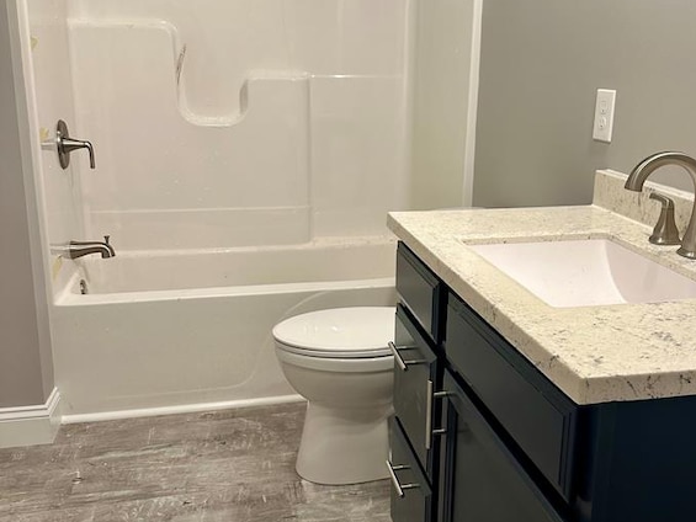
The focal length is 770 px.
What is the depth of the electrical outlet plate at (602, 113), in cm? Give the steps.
Opposite edges: (606, 88), (601, 142)
Real size ≈ 12.8 cm
Size in the image = √((606 - 601)² + (142 - 88)²) = 54 px
Distance = focal length × real size / size in the image = 770 × 12.8 / 54 = 182.5 cm
